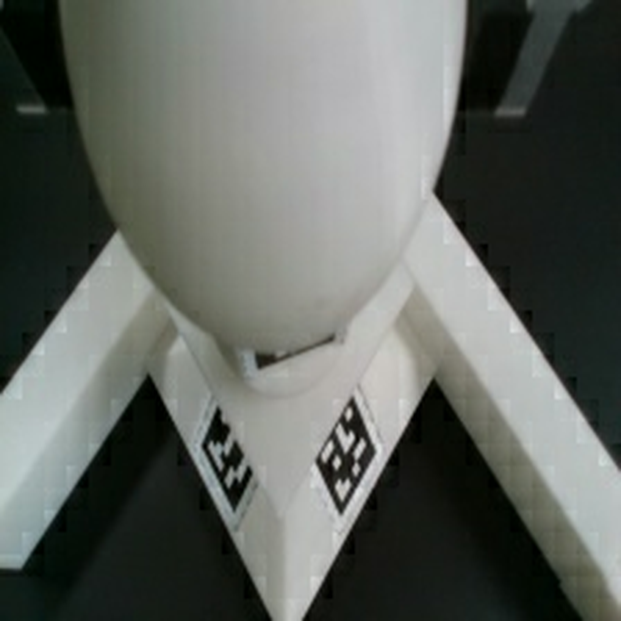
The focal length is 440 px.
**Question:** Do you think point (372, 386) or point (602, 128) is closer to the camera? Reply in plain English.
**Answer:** Pretty sure it's point (372, 386).

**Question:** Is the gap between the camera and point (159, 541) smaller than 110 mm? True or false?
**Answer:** False.

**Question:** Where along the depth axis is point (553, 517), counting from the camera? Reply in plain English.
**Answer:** The depth is 155 mm.

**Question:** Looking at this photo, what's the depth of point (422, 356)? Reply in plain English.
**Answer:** Looks like 179 mm.

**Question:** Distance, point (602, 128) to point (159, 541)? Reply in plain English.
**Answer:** 227 mm or so.

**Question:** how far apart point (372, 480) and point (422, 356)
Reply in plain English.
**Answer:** I get 35 mm.

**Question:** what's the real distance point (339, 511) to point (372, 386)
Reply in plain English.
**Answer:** Just about 30 mm.

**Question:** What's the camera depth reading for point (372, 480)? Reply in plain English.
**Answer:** Somewhere near 172 mm.

